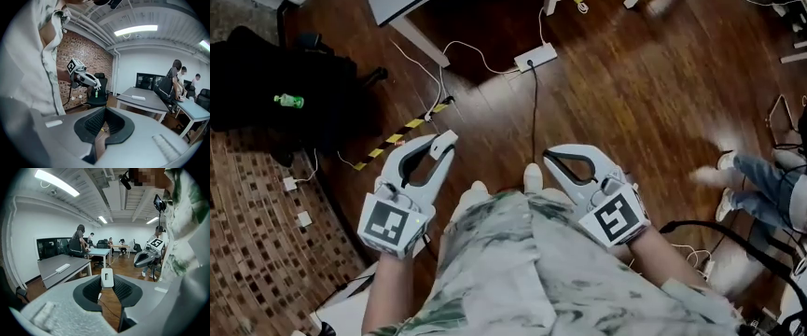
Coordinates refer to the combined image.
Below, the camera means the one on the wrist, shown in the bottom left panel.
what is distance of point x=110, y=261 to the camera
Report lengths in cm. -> 236.9 centimetres.
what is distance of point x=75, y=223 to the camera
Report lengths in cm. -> 230.4 centimetres.
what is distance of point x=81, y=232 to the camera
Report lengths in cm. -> 112.1 centimetres.
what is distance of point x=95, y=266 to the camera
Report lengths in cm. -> 200.4 centimetres.
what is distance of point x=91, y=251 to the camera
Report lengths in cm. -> 150.7 centimetres.
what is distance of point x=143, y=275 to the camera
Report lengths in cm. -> 119.3 centimetres.
